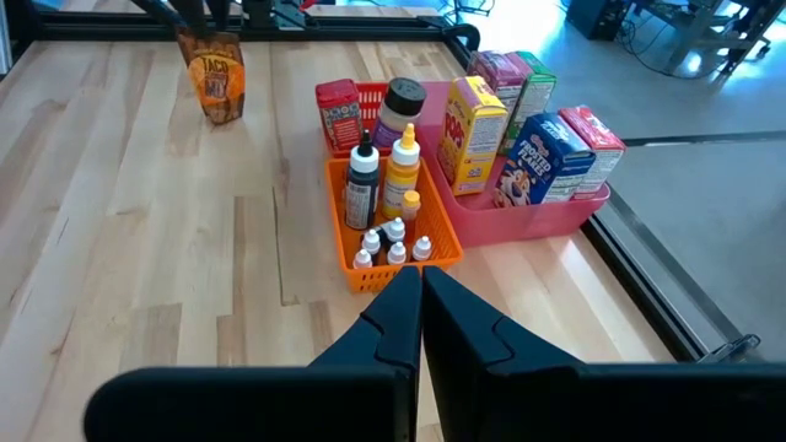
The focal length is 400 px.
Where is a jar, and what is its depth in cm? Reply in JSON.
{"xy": [405, 97], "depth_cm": 43.4}
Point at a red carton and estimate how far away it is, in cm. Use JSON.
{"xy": [596, 134], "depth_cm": 40.4}
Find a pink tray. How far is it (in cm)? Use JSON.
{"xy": [486, 225], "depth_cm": 42.2}
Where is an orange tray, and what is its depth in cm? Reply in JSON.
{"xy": [366, 280], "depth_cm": 37.1}
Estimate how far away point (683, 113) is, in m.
2.524
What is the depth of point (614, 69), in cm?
284.4
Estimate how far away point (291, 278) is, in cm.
39.9
